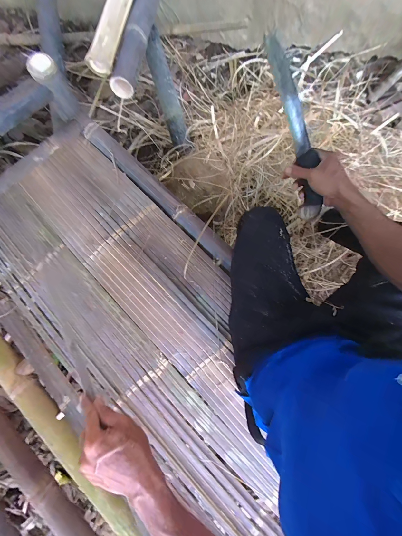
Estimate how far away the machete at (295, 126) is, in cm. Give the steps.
Endpoints: (275, 33), (313, 219)
True size ≈ 39.8 cm
Size in pixels = √((313 - 275)² + (219 - 33)²) = 190 px
Focal length ≈ 230 px
Distance from the camera = focal length · true size / size in pixels = 230 · 39.8 / 190 = 48.2 cm
